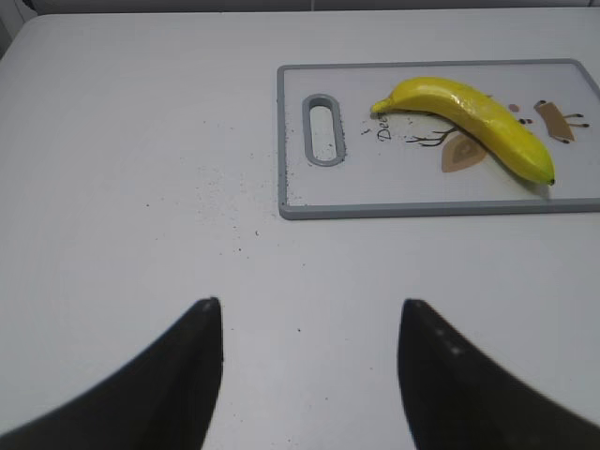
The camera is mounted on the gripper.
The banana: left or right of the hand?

Right

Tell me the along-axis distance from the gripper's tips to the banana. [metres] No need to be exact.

0.37 metres

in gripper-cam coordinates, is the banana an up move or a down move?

Up

